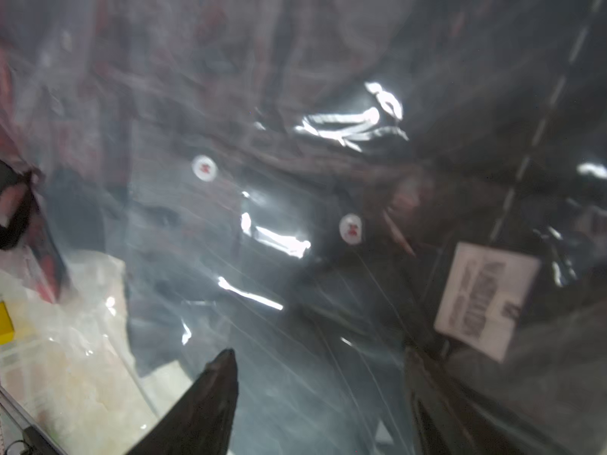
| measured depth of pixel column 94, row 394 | 29.0 cm. |
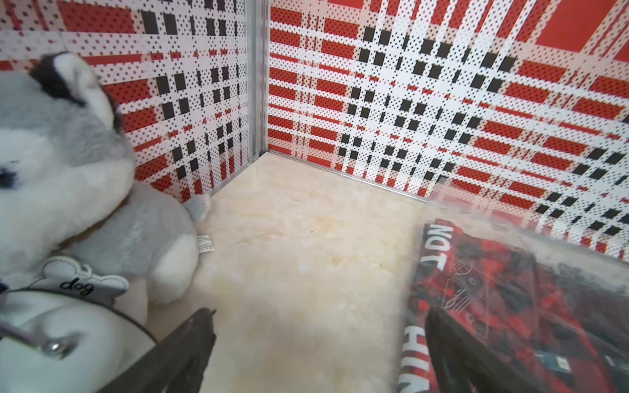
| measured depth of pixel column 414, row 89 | 45.4 cm. |
